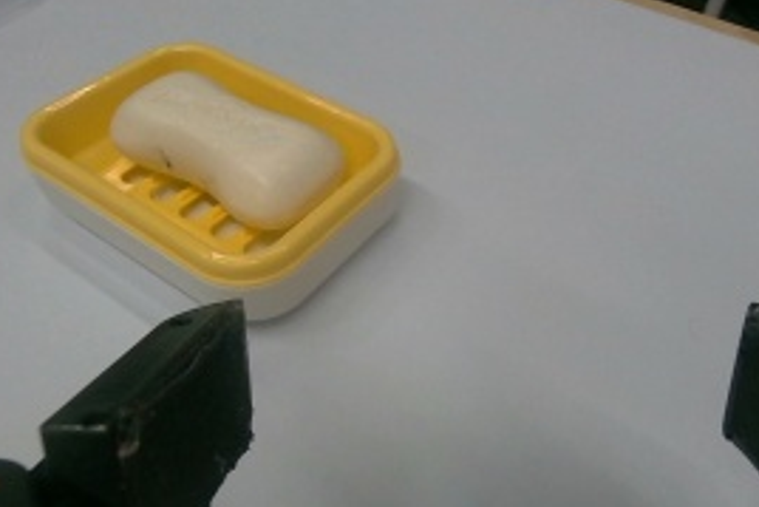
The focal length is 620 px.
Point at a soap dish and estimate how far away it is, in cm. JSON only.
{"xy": [154, 216], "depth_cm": 20.7}
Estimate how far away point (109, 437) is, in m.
0.062
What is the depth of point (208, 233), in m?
0.234
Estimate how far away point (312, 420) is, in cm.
20.2
